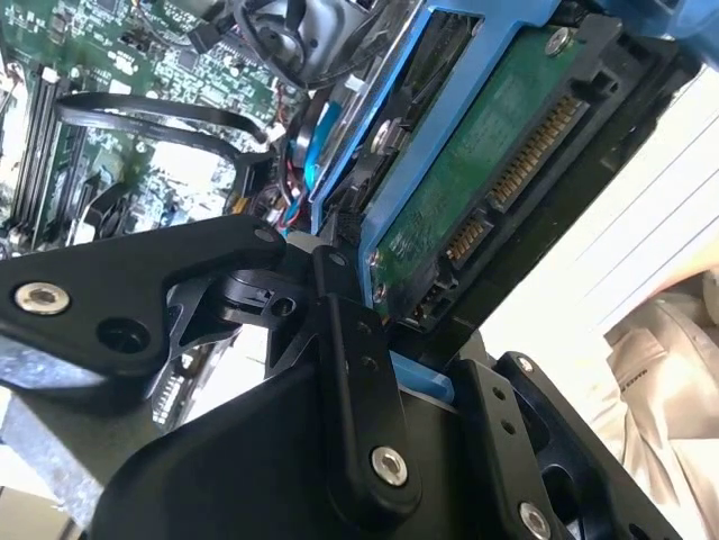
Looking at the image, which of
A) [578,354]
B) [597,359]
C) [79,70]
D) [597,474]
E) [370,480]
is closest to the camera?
[370,480]

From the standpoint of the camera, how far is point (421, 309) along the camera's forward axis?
0.348 ft

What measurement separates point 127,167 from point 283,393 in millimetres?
341

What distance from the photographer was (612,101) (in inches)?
3.10

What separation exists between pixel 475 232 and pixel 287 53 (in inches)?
10.79

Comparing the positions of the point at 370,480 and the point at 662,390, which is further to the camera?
the point at 662,390

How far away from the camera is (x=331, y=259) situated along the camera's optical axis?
0.117 meters

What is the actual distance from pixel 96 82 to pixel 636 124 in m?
0.357

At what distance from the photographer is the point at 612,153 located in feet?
0.266

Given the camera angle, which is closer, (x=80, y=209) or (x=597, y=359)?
(x=80, y=209)

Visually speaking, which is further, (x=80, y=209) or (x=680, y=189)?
(x=680, y=189)

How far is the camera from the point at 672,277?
0.471m

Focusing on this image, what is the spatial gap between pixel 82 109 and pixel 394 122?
0.423 feet

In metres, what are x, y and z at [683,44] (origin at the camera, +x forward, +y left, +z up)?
(0.075, -0.056, 0.038)

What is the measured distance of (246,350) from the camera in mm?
265

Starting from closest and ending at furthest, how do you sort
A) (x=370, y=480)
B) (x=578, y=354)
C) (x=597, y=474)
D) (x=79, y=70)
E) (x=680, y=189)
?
(x=370, y=480)
(x=597, y=474)
(x=79, y=70)
(x=680, y=189)
(x=578, y=354)

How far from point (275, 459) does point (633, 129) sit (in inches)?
3.24

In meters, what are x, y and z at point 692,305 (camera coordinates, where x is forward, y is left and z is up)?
(0.648, -0.493, -0.054)

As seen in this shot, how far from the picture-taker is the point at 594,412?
1.727ft

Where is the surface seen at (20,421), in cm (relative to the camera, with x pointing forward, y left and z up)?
(6.1, 4.6, -2.1)

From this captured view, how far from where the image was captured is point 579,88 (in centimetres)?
8.2

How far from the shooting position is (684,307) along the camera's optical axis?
64.0cm

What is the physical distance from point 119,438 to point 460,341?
73mm
